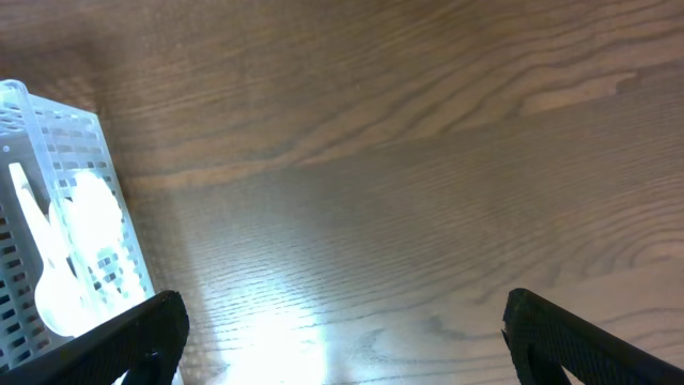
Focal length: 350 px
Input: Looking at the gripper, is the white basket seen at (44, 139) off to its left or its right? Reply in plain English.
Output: Going by the photo, left.
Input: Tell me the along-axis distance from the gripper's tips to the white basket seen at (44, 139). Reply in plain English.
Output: 16.4 cm more.
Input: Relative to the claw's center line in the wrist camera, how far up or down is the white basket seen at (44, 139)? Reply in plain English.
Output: A correction of 0.3 cm up.
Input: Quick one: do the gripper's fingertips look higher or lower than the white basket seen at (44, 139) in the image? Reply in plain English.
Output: The gripper's fingertips are lower in the image.
